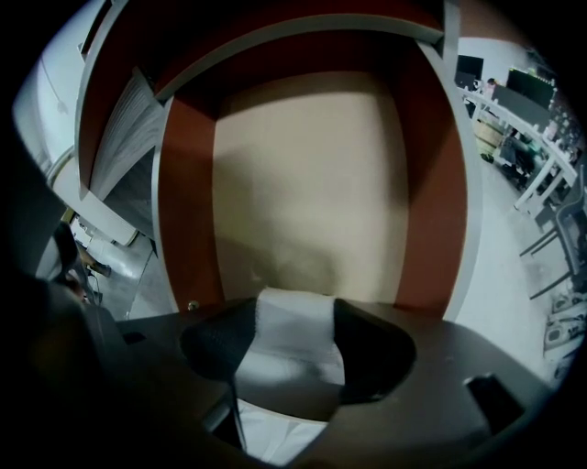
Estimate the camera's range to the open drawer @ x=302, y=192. 10.7 cm or so.
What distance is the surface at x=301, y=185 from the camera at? The camera is 10.6 cm from the surface at x=301, y=185.
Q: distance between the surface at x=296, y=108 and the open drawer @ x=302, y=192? That's roughly 7.9 cm.
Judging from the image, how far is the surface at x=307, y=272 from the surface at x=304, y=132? Around 11.8 cm, point to point.
